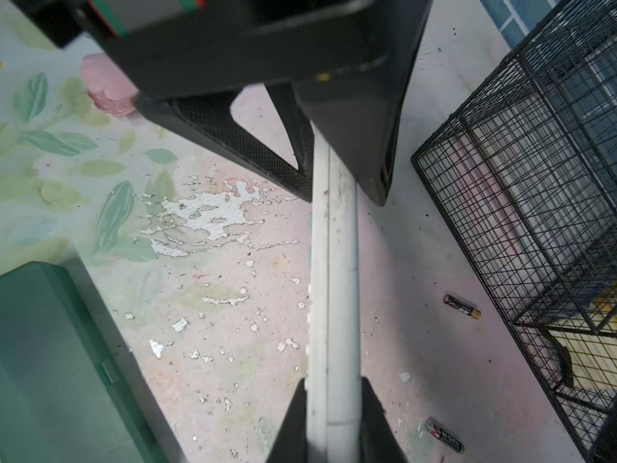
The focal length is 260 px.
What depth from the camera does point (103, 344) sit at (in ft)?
0.743

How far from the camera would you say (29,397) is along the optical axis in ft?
0.645

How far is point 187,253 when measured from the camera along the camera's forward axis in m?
0.257

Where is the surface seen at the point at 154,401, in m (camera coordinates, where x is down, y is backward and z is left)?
(0.134, -0.226, 0.129)

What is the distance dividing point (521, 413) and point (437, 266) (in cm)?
18.0

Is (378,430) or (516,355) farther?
(516,355)

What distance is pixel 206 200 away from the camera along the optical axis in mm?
271

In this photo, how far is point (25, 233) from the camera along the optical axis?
24.3 centimetres

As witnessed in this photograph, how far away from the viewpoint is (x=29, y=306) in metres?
0.209

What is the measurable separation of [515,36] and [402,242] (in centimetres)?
38.6

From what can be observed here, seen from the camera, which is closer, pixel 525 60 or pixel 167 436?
pixel 525 60

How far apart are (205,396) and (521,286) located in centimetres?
36.8

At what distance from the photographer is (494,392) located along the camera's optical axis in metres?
0.268

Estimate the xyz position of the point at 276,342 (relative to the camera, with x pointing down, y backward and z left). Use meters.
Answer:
(0.100, -0.249, 0.029)

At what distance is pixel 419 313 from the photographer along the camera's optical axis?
276mm

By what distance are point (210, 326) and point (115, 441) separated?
9.3cm

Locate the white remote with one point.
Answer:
(334,280)
